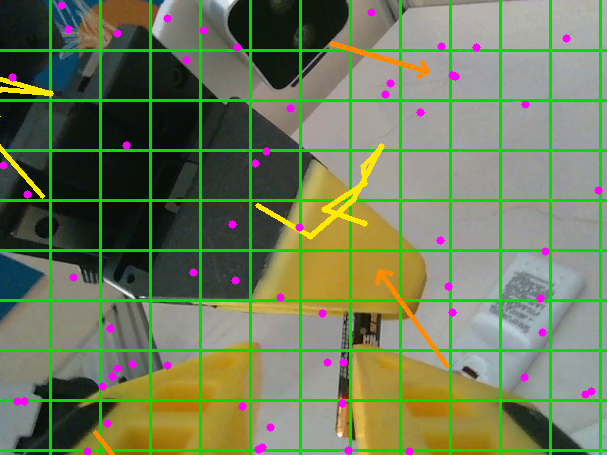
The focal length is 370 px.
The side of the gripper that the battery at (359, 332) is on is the right.
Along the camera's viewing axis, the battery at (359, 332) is 10 centimeters out.
